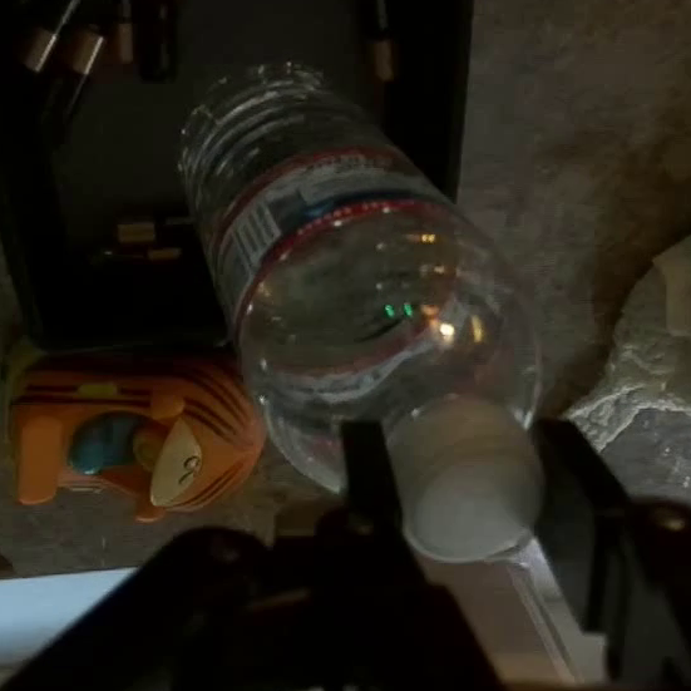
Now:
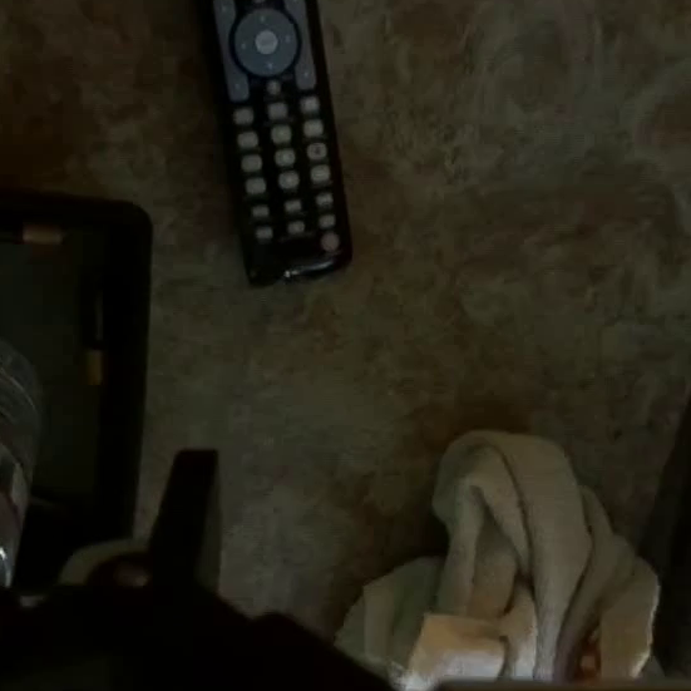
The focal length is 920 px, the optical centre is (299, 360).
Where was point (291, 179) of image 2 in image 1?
out of view
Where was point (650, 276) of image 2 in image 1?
out of view
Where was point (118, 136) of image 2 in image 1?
out of view
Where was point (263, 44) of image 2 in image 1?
out of view
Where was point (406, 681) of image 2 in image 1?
out of view
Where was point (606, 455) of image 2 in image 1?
out of view
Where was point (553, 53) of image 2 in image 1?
out of view
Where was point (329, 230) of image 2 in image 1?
out of view
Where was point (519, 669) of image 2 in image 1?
out of view
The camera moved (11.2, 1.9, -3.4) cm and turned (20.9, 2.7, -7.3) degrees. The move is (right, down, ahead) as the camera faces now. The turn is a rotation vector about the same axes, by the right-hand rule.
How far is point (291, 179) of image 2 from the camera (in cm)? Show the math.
Match in image 1: out of view, so can't triangulate
Depth ≈ 38.5 cm
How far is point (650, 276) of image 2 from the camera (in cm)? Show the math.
Match in image 1: out of view, so can't triangulate
Depth ≈ 45.9 cm
